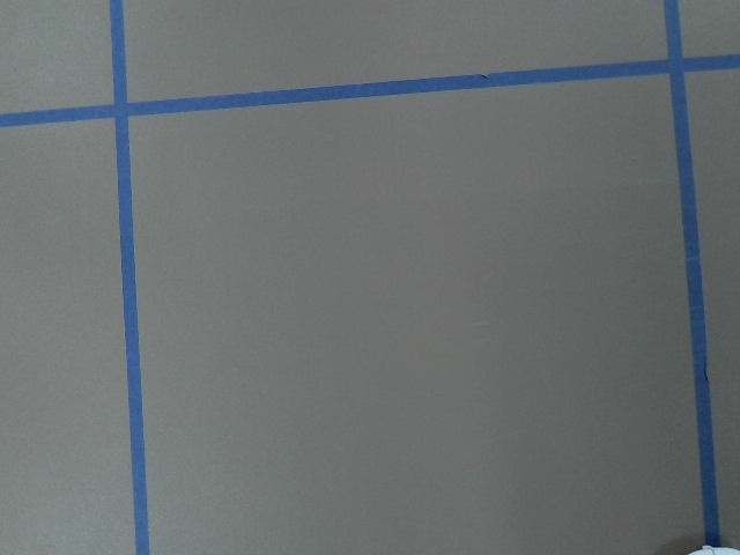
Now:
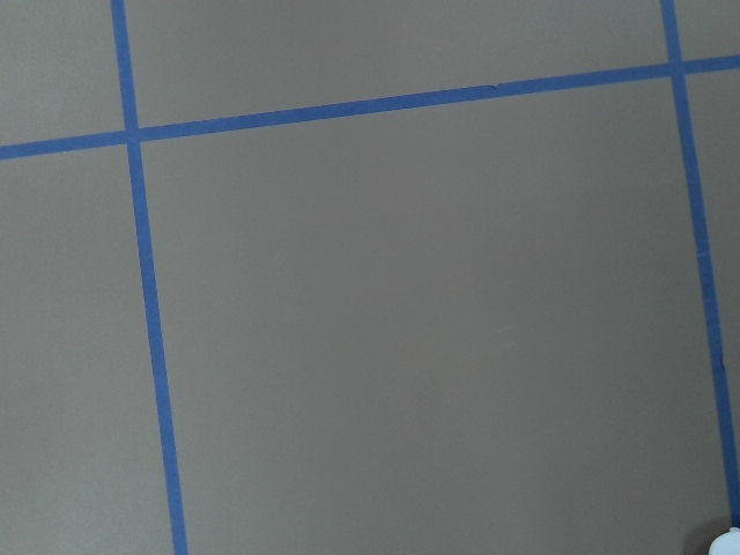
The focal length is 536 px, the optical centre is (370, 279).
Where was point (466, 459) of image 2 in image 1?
[434, 454]
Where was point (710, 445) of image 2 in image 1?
[688, 458]
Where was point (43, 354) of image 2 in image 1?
[22, 321]
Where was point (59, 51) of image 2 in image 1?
[55, 23]
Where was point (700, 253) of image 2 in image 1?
[689, 258]
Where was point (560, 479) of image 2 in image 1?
[529, 481]
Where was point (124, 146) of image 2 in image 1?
[112, 119]
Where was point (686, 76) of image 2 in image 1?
[685, 74]
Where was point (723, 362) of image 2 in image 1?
[707, 372]
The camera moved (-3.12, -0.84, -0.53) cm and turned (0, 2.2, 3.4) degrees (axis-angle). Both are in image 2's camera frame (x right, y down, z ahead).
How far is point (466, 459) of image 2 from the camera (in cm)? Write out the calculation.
Match in image 1: (434, 454)
Lens distortion: small
Without the rotation = (434, 454) rotated by (0, -2.2, -3.4) degrees = (423, 450)
Disparity in x = 423 - 466 = -43 px
Pixels from centre = 423 - 370 = 53 px
Depth = (focal length * move right - pixels from centre * move ahead) / disparity = (536 * (-3.12) - 53 * (-0.53)) / (-43) = (-1672.32 - (-28.09)) / (-43) = -1644.23 / (-43) = 38.2 cm
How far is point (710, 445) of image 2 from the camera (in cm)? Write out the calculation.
Match in image 1: (688, 458)
Lens distortion: small
Without the rotation = (688, 458) rotated by (0, -2.2, -3.4) degrees = (671, 436)
Disparity in x = 671 - 710 = -39 px
Pixels from centre = 671 - 370 = 301 px
Depth = (focal length * move right - pixels from centre * move ahead) / disparity = (536 * (-3.12) - 301 * (-0.53)) / (-39) = (-1672.32 - (-159.53)) / (-39) = -1512.79 / (-39) = 38.8 cm
